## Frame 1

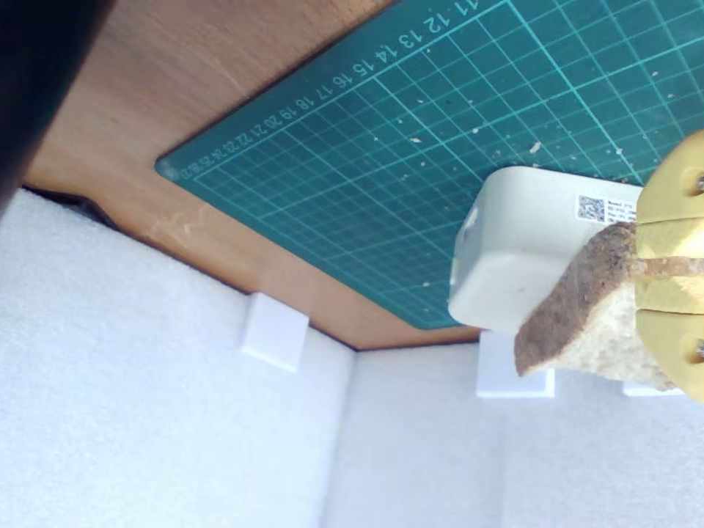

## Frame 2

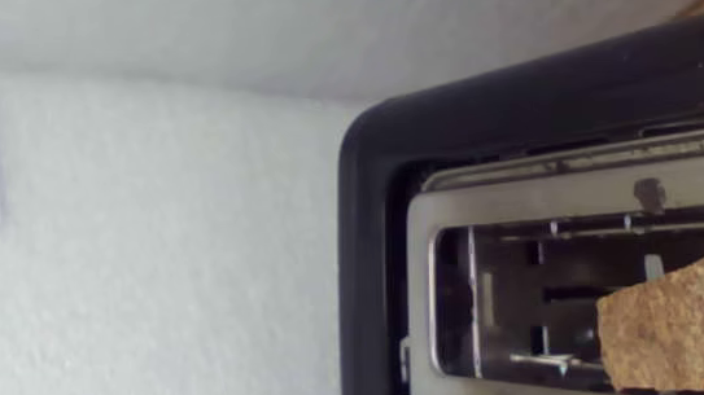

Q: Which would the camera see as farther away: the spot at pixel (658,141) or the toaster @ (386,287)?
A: The toaster @ (386,287)
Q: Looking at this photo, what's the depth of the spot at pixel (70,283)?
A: 46 cm
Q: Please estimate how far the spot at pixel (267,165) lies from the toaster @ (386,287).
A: 19 cm
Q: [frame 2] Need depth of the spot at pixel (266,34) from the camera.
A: 52 cm
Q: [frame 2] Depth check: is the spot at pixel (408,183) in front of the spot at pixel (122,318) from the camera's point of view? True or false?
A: True
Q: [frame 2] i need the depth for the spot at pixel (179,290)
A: 48 cm
